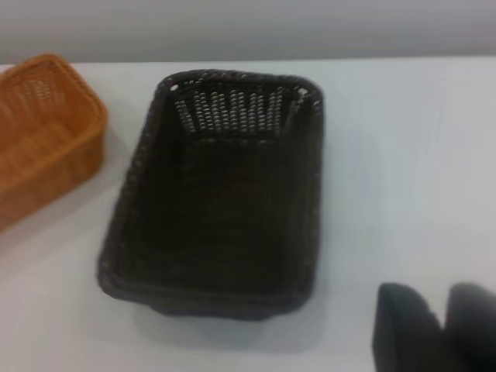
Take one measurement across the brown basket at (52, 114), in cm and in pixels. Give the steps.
Real span ~ 19.1 cm
Opposite edges: (53, 55), (53, 199)
Span in the image = 199 - 55 = 144 px
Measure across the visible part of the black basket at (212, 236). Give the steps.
Real span ~ 20.0 cm
Opposite edges: (122, 187), (319, 200)
Span in the image = sqrt((319 - 122)**2 + (200 - 187)**2) = 197 px
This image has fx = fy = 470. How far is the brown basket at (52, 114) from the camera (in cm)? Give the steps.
Distance from the camera = focal length * real span / span in the image = 470 * 19.1 / 144 = 62.3 cm
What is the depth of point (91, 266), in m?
0.546
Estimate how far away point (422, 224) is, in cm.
53.9
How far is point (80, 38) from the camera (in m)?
0.782
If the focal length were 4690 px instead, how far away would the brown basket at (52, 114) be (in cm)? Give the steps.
Distance from the camera = focal length * real span / span in the image = 4690 * 19.1 / 144 = 622.1 cm
